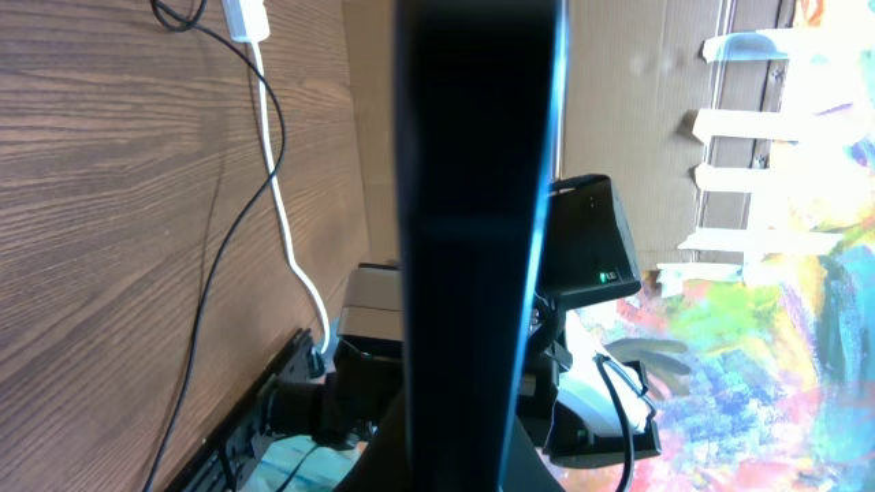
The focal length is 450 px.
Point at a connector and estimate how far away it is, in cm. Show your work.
Position in the image: (248, 19)
Edges: (227, 21), (267, 21)
Apparent span = 267 - 227 = 40 px
Physical span ~ 5.0 cm
Distance = focal length * physical span / apparent span = 450 * 5.0 / 40 = 56.2 cm
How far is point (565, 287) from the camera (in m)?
0.240
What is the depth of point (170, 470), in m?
0.418
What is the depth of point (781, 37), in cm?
82.9
